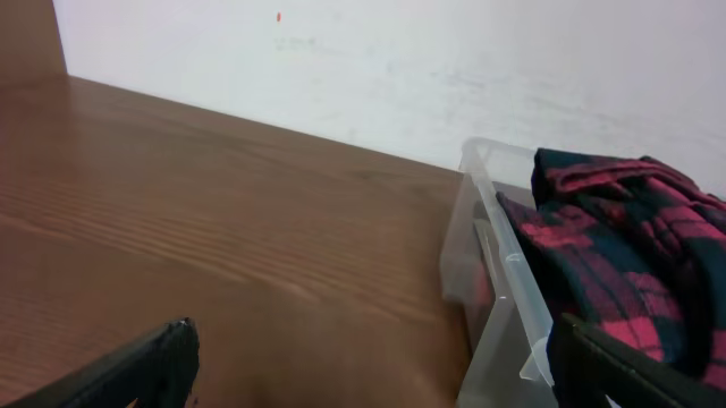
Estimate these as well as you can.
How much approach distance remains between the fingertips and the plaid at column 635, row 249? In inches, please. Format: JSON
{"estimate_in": 4.2}

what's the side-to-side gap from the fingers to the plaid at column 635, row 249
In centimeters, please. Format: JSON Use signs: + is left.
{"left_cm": -15.7}

